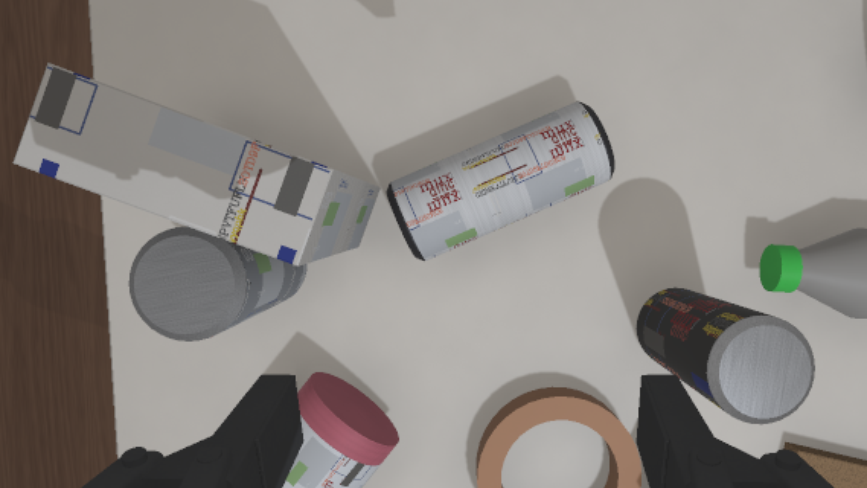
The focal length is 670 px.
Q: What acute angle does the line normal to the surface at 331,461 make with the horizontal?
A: 79°
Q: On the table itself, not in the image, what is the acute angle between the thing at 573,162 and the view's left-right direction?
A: 24°
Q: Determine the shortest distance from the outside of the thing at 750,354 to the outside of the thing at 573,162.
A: 0.083 m
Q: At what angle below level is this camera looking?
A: 87°
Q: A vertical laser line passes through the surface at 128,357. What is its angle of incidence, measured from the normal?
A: 0°
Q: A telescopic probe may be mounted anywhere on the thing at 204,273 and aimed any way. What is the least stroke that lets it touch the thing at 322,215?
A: 0.005 m
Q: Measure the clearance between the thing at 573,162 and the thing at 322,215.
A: 0.007 m
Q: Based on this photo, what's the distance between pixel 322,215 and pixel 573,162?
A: 0.168 m
